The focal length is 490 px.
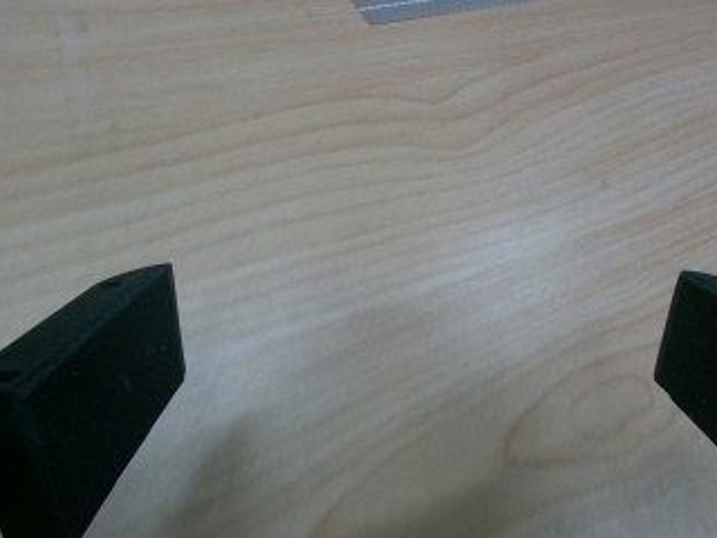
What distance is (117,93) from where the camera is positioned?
6.87 inches

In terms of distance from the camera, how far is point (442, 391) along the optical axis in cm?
12.1

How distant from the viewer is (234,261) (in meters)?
0.139

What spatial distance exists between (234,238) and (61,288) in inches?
1.83

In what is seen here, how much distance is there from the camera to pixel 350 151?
0.543 feet

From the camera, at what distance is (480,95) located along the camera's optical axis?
187mm

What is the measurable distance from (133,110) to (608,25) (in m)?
0.211

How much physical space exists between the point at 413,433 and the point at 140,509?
61 mm

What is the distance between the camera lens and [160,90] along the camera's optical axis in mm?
177

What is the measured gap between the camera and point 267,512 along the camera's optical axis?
0.104 meters

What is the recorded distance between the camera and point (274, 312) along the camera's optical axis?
0.130 metres

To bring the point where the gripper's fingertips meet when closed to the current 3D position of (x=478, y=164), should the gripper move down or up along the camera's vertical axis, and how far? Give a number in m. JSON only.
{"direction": "up", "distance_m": 0.042}

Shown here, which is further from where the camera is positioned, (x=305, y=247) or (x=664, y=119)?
(x=664, y=119)

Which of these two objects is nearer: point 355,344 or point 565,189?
point 355,344

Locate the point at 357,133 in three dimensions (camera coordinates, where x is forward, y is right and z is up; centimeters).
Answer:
(17.0, 0.0, 4.8)

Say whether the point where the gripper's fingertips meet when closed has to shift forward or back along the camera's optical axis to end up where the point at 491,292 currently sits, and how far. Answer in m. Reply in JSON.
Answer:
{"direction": "forward", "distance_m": 0.025}

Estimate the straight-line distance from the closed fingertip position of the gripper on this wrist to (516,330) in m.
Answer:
0.037

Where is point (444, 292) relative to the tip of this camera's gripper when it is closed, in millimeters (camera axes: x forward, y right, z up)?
(25, 11, 0)

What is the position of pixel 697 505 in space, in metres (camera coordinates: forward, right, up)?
(0.109, 0.079, -0.055)

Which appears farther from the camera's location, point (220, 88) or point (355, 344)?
point (220, 88)

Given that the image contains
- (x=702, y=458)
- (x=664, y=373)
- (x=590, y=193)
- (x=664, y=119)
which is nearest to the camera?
(x=664, y=373)

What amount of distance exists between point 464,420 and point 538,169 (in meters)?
0.094

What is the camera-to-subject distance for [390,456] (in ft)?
0.366

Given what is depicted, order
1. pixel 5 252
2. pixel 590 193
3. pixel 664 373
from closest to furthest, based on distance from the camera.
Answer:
pixel 664 373 < pixel 5 252 < pixel 590 193

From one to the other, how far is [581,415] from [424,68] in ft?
0.466

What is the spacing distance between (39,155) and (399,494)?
0.487 feet

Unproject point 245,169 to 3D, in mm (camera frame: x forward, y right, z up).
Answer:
(158, -36, 32)
